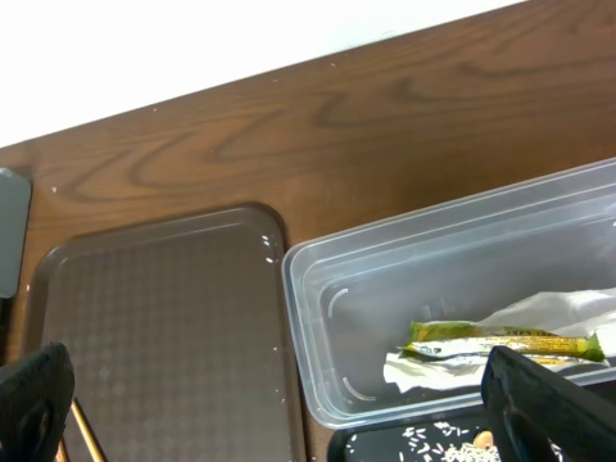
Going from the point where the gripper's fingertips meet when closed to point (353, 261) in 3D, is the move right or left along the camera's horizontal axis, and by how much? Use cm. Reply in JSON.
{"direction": "right", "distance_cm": 4.9}

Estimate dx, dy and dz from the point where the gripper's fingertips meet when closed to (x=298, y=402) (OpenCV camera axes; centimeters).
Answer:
(-0.1, 11.7, 27.4)

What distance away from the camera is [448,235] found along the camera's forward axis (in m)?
0.380

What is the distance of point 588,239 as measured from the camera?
0.377 m

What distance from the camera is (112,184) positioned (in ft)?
1.641

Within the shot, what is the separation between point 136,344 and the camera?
418 mm

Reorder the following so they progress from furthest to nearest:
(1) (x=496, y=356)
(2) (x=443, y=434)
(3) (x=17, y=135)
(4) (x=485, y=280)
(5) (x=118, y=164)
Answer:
(3) (x=17, y=135), (5) (x=118, y=164), (4) (x=485, y=280), (2) (x=443, y=434), (1) (x=496, y=356)

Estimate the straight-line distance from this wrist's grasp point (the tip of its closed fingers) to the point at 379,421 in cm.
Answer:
28.5

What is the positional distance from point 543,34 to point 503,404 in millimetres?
496

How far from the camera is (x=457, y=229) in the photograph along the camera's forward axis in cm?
37.1

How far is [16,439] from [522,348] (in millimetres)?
331

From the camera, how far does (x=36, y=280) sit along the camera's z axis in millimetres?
463

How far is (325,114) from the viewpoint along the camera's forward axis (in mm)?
479

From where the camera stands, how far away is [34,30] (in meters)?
0.411

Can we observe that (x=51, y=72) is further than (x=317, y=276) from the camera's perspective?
Yes

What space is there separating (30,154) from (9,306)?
21.6cm

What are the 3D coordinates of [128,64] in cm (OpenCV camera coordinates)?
(-21.3, -19.8, 47.6)

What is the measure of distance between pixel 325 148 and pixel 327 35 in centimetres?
14.1

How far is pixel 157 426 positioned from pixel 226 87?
39.6cm

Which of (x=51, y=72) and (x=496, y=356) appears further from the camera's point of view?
(x=51, y=72)

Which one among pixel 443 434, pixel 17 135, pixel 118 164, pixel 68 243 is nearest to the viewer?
pixel 443 434

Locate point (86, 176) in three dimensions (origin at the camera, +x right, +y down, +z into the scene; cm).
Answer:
(-28.5, -7.0, 51.2)

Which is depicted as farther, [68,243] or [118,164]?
[118,164]

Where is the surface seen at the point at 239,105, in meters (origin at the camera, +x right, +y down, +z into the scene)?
(-0.085, -0.154, 0.507)

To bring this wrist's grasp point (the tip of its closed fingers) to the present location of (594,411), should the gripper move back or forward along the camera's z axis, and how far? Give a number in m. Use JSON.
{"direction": "back", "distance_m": 0.024}

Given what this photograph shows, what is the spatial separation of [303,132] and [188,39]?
0.551 ft

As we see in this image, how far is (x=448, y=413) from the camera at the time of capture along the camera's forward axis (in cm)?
34.7
